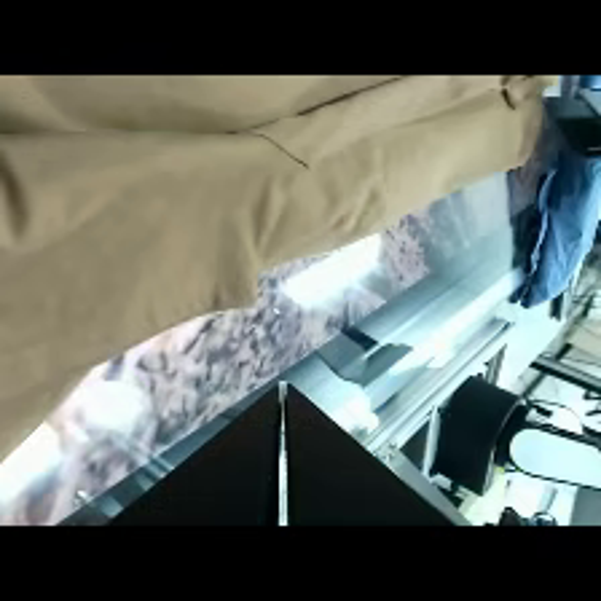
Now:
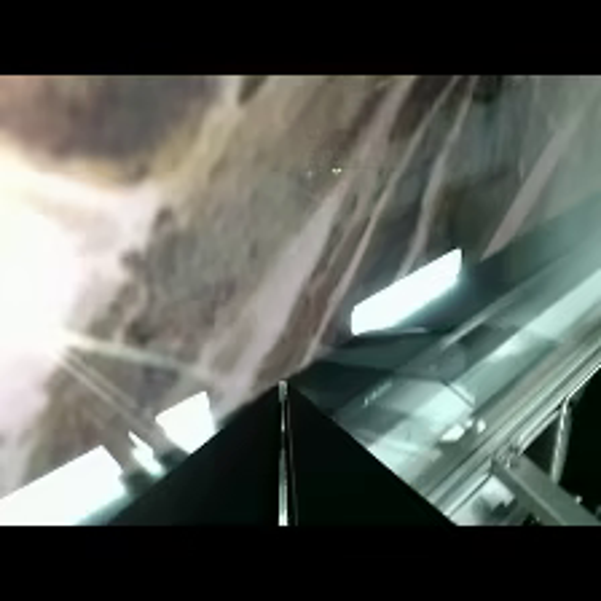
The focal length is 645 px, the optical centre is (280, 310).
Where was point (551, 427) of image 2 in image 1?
[423, 430]
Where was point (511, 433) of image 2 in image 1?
[392, 433]
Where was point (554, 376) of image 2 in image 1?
[428, 388]
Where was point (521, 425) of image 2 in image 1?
[400, 427]
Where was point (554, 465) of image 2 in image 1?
[426, 453]
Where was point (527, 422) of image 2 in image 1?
[405, 424]
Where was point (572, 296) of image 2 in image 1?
[443, 328]
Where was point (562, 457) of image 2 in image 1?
[433, 447]
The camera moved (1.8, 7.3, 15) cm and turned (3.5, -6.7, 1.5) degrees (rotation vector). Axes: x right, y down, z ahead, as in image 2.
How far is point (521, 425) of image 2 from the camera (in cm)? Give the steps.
In image 1: (400, 427)
Lens distortion: small
Without the rotation = (400, 427) rotated by (-3.5, 6.7, -1.5) degrees = (486, 468)
Shift in y = 468 − 425 = 43 px
Pixels from centre = 468 − 310 = 158 px
Depth = (focal length × move down − pixels from centre × move ahead) ÷ shift = (645 × 7.3 − 158 × 15) ÷ 43 = (4708.5 − 2370) ÷ 43 = 2338.5 ÷ 43 = 54.4 cm
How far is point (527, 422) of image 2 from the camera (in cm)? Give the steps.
In image 1: (405, 424)
Lens distortion: small
Without the rotation = (405, 424) rotated by (-3.5, 6.7, -1.5) degrees = (491, 465)
Shift in y = 465 − 422 = 43 px
Pixels from centre = 465 − 310 = 155 px
Depth = (focal length × move down − pixels from centre × move ahead) ÷ shift = (645 × 7.3 − 155 × 15) ÷ 43 = (4708.5 − 2325) ÷ 43 = 2383.5 ÷ 43 = 55.4 cm
